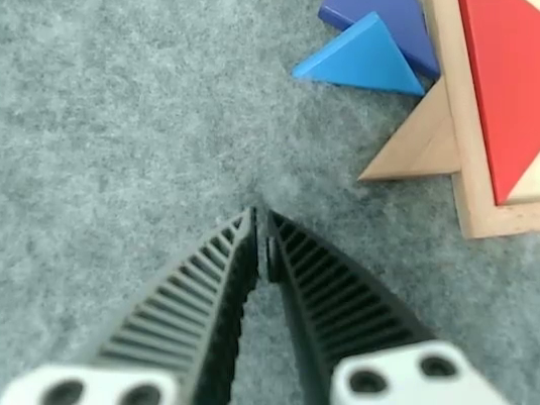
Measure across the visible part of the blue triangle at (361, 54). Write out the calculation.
True size ~ 2.4 cm
Edges: (357, 86), (367, 14)
Size in pixels = sqrt((367 - 357)**2 + (86 - 14)**2) = 73 px
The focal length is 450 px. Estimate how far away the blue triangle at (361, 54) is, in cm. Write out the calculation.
Depth = focal length * true size / size in pixels = 450 * 2.4 / 73 = 14.8 cm
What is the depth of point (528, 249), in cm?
15.2
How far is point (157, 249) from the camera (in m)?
0.141
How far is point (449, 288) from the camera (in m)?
0.147
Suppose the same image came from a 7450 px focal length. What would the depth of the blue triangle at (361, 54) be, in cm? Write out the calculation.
Depth = focal length * true size / size in pixels = 7450 * 2.4 / 73 = 244.9 cm
